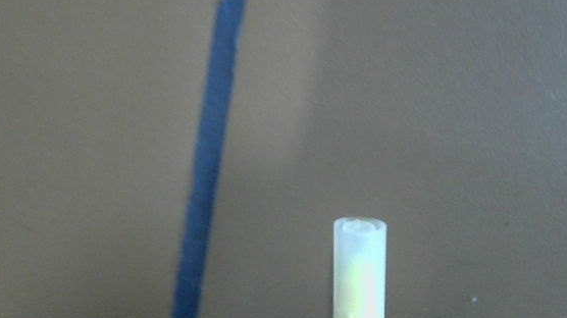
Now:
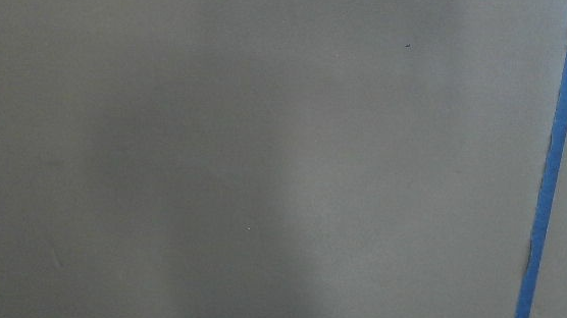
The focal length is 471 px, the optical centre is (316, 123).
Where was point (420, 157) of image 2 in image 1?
out of view
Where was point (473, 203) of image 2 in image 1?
[63, 287]
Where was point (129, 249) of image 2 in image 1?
out of view
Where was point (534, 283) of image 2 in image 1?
out of view
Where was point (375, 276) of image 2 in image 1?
out of view
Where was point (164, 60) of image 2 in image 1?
out of view
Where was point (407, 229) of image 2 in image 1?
out of view
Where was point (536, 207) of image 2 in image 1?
[177, 300]
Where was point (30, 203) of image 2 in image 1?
out of view
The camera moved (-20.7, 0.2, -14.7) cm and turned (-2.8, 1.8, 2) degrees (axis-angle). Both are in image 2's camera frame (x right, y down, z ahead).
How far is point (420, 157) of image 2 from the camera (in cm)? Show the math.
Same point in image 1: out of view, so can't triangulate
Depth ≈ 32.1 cm
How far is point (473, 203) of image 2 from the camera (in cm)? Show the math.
Same point in image 1: (63, 287)
Lens distortion: small
Corrected for the turn = (63, 287) rotated by (2.8, -1.8, -2) degrees = (53, 273)
Disparity in x = 53 - 473 = -420 px
Pixels from centre = 53 - 316 = -263 px
Depth = (focal length × move right - pixels from centre × move ahead) / disparity = (471 × (-20.7) - (-263) × (-14.7)) / (-420) = (-9749.7 - 3866.1) / (-420) = -13615.8 / (-420) = 32.4 cm
